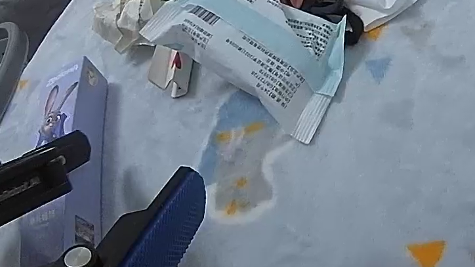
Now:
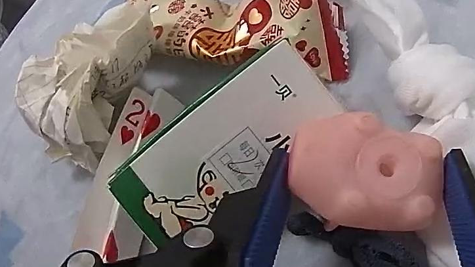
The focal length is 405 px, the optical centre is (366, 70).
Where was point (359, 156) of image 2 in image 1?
out of view
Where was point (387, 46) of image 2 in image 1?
out of view
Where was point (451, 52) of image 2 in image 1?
out of view
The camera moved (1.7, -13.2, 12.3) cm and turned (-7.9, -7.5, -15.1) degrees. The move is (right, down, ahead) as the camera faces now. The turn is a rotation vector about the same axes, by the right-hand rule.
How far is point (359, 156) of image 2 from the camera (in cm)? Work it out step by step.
In image 1: out of view, so can't triangulate
Estimated depth ≈ 10.7 cm
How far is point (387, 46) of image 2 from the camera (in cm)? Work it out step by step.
In image 1: out of view, so can't triangulate
Estimated depth ≈ 14.5 cm
